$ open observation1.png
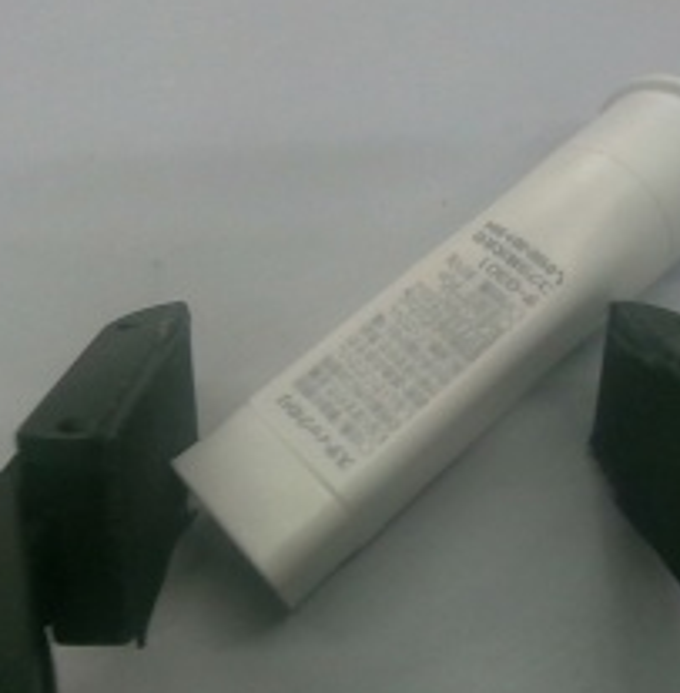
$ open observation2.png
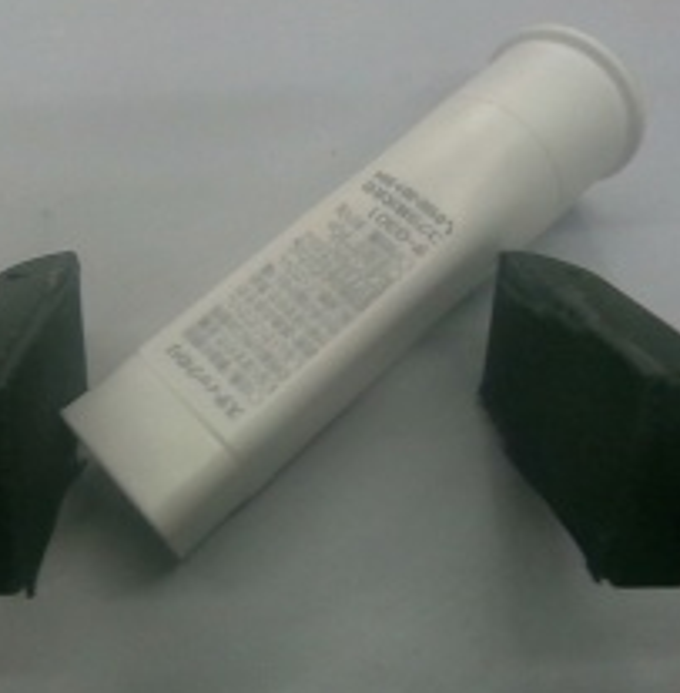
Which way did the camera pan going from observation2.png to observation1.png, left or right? Left.
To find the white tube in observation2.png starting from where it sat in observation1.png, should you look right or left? Left.
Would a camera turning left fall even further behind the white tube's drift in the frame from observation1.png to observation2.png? No.
